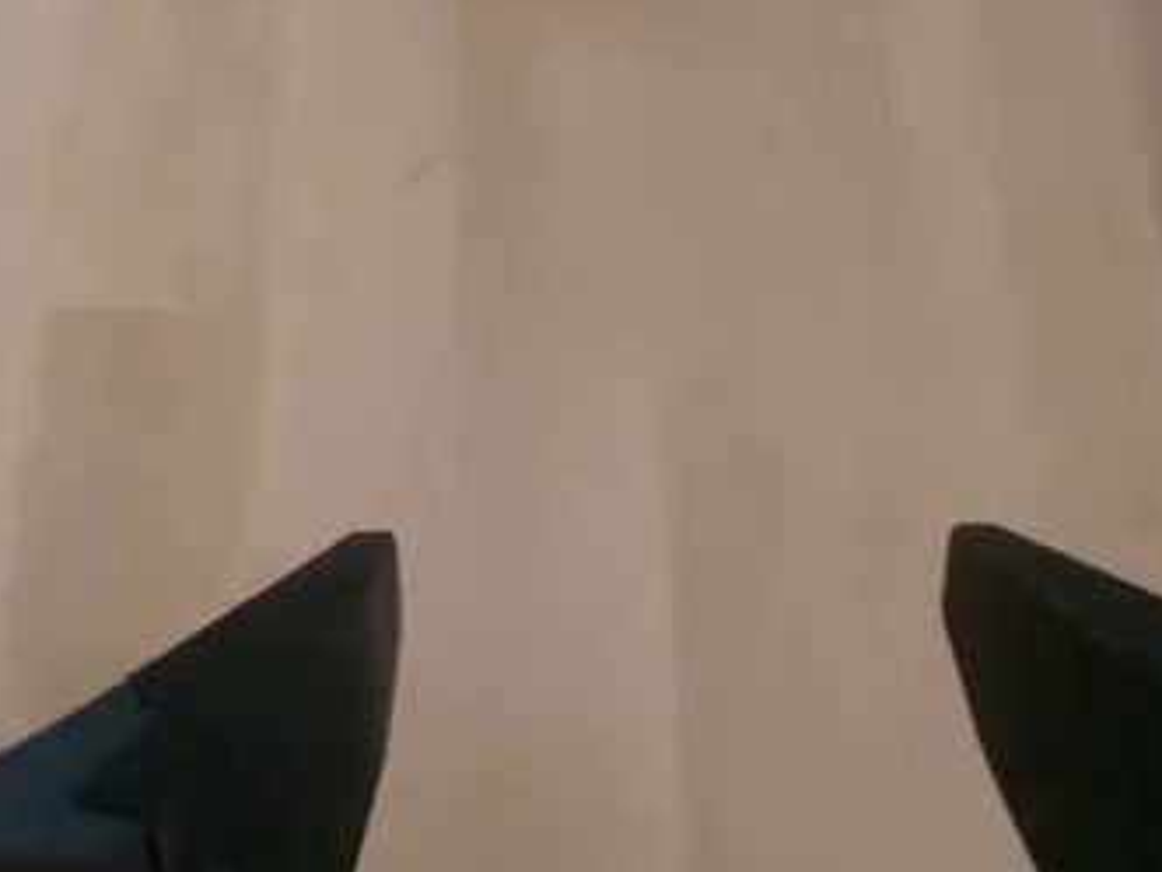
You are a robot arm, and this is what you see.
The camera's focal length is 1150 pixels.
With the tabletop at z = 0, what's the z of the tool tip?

14.6 cm

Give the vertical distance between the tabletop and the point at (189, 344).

0.0 cm

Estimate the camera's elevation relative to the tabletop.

25.3 cm

